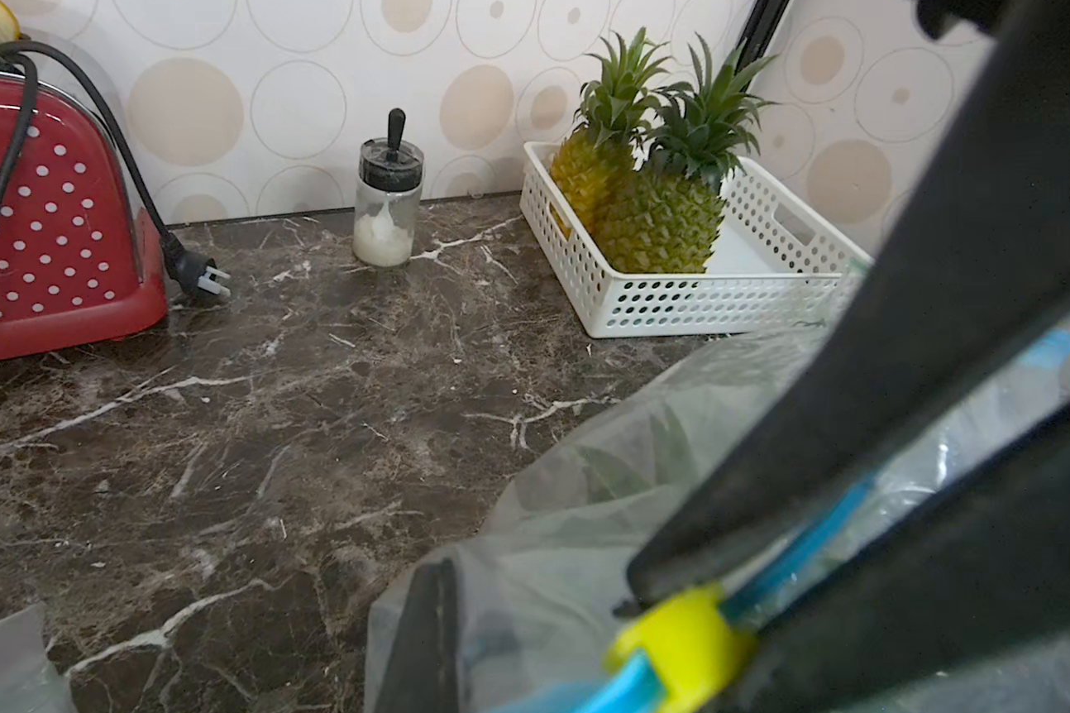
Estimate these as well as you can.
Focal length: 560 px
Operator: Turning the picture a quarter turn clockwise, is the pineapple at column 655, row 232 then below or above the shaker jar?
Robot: below
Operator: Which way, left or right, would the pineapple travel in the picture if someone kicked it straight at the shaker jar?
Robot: left
